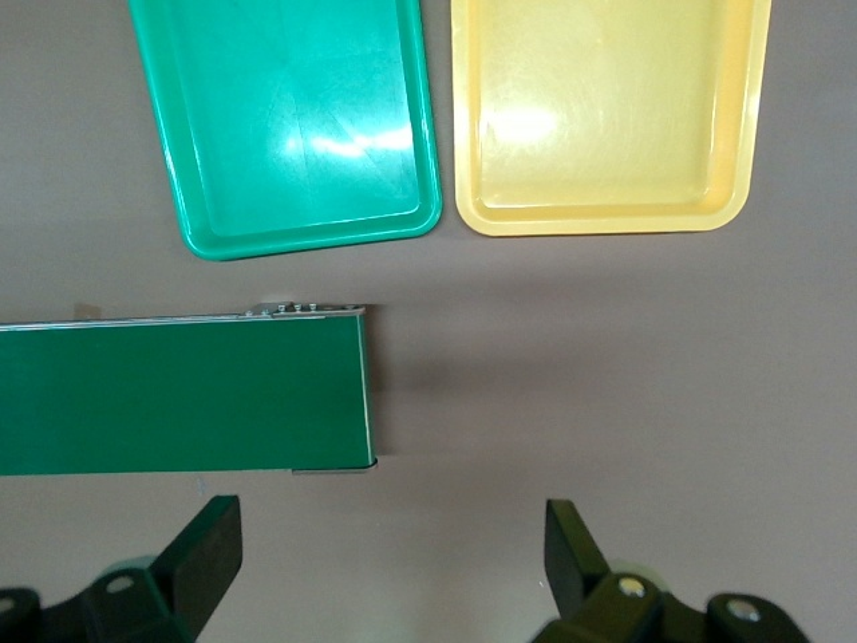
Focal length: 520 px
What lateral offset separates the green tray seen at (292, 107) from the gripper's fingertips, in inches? It's 5 in left.
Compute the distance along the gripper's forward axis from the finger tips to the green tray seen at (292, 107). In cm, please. About 35 cm, forward only.
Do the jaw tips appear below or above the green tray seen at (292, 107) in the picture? The jaw tips appear below the green tray seen at (292, 107) in the picture.
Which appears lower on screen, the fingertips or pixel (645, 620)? Pixel (645, 620) is lower in the frame.
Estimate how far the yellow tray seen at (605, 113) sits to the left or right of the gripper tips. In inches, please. That's 7 in right.
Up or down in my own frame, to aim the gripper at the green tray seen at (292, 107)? Move up.
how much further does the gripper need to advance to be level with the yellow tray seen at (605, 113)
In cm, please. 34 cm or so.
